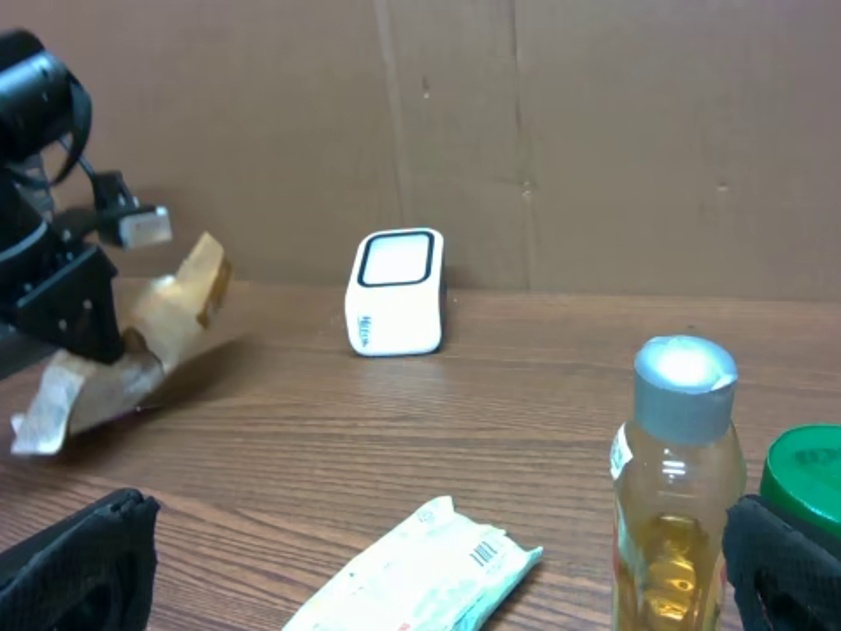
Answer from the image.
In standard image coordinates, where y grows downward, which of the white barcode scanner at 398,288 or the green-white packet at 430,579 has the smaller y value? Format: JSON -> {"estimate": "the white barcode scanner"}
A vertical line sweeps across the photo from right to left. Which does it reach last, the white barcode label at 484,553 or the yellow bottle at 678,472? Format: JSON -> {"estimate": "the white barcode label"}
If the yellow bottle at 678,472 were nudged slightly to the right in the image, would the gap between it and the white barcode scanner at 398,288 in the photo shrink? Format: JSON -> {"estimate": "no"}
